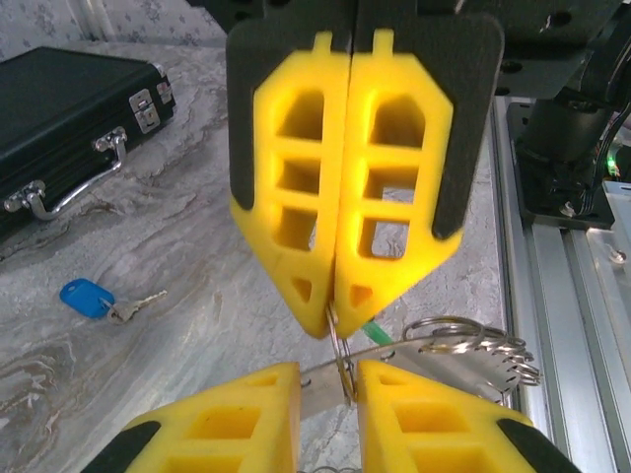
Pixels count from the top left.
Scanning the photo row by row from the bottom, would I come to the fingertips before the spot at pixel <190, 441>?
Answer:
No.
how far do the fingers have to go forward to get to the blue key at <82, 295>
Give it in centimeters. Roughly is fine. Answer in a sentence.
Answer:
The forward distance from the fingertips along the approach axis to the blue key at <82, 295> is 16 centimeters.
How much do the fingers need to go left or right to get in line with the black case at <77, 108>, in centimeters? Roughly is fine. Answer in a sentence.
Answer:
The sideways correction needed to align the end effector with the black case at <77, 108> is 23 centimeters left.
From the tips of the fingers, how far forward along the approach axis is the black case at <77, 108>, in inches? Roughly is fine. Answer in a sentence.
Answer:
For the fingertips to be even with the black case at <77, 108>, the arm must advance 12 inches.
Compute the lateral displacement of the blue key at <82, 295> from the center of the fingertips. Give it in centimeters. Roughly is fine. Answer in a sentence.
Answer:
To line the gripper up with the blue key at <82, 295>, it needs to move 18 centimeters left.
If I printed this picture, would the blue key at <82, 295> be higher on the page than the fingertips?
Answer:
Yes.
